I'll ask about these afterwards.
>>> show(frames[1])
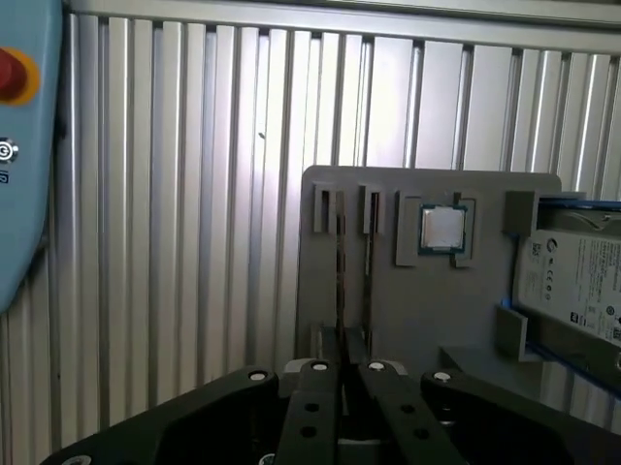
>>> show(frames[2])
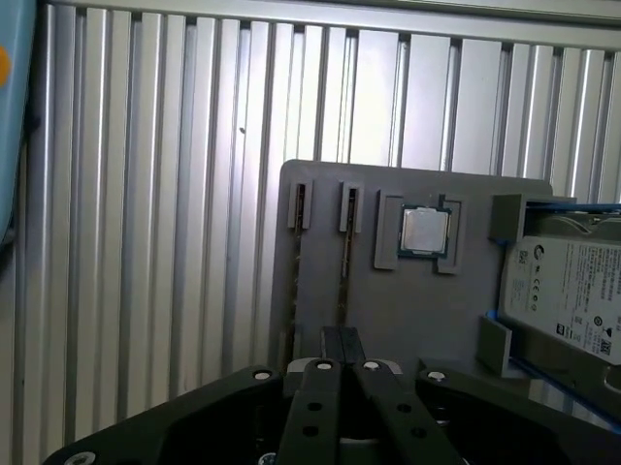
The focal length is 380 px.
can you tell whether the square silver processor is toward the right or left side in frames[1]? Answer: Right.
